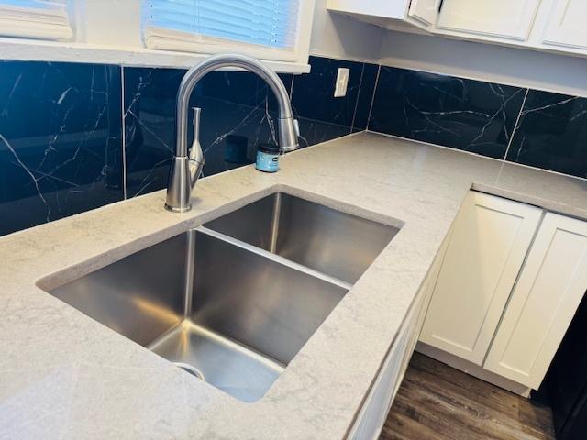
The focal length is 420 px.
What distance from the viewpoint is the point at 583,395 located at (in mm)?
1489

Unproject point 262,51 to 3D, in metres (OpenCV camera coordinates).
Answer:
(-0.10, -0.54, 1.35)

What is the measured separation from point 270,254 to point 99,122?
46cm

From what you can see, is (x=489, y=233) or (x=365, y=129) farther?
(x=365, y=129)

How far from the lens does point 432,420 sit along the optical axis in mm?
1648

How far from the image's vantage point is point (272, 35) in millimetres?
1400

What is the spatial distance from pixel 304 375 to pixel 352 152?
1.41 metres

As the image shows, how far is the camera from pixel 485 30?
1.78 meters

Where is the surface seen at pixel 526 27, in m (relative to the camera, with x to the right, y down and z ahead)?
(0.95, -0.79, 1.71)

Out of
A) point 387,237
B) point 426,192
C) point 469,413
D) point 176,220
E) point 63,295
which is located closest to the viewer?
point 63,295

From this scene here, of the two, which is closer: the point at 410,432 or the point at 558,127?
the point at 410,432

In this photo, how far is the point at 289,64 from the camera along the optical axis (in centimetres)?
140

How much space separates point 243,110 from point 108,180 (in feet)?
1.64

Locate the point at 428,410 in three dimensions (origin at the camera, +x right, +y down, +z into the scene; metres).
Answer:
(0.55, 0.77, 1.70)

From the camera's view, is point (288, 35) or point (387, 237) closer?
point (387, 237)

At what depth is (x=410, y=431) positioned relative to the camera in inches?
62.4

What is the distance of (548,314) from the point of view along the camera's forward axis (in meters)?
1.63

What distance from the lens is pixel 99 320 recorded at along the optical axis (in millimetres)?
814

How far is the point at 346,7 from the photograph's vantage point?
1593mm

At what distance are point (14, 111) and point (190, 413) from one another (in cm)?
60

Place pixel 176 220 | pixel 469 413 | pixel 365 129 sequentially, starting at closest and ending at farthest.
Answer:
1. pixel 176 220
2. pixel 469 413
3. pixel 365 129

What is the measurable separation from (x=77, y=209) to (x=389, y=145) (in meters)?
1.58

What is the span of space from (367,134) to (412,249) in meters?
1.48
